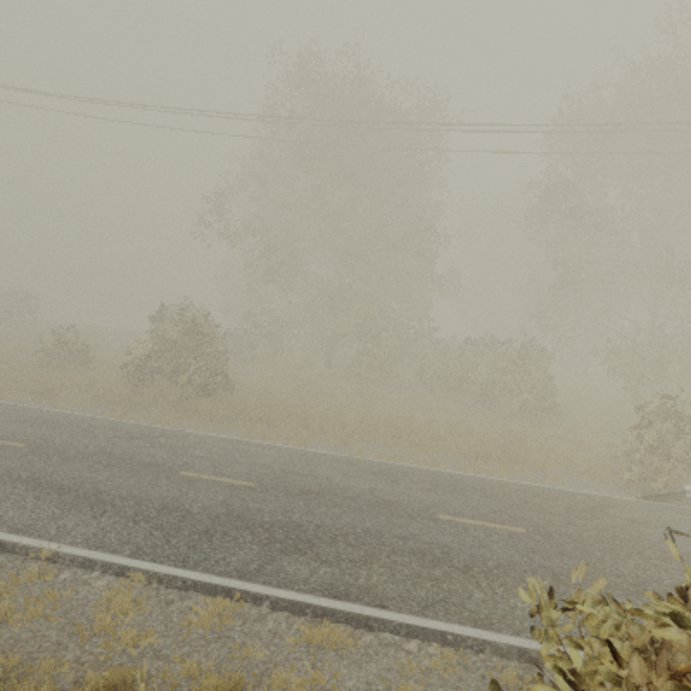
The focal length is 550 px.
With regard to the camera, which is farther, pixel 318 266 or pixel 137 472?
pixel 318 266

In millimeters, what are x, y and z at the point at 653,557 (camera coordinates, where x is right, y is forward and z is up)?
(5778, 9536, -3972)

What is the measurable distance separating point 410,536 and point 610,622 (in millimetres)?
6748

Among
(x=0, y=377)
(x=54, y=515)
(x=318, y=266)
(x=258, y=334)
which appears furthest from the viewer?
(x=318, y=266)

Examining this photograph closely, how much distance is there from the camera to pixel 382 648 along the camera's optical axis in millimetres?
7026

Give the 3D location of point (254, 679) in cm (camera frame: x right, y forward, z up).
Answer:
(-106, 639, -396)

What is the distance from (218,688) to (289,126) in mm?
26415

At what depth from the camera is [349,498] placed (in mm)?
11652

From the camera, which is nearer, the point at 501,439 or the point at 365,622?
the point at 365,622

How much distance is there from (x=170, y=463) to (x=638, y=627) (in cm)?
1155

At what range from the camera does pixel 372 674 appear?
6.52 meters

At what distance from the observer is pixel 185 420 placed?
18571 mm

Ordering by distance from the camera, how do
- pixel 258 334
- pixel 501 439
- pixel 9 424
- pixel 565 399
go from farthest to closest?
pixel 258 334 → pixel 565 399 → pixel 501 439 → pixel 9 424

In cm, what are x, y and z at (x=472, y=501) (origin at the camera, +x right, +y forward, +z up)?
(286, 1192, -352)

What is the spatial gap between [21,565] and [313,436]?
942 cm

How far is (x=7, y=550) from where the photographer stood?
9152 millimetres

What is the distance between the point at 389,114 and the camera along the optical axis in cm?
2861

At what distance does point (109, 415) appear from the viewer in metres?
18.5

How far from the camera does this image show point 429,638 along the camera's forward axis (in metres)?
7.18

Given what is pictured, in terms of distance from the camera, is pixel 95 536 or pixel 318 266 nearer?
pixel 95 536

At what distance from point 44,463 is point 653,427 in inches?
585

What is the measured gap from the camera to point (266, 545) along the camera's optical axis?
9.41 meters

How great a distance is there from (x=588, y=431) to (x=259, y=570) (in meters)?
16.1
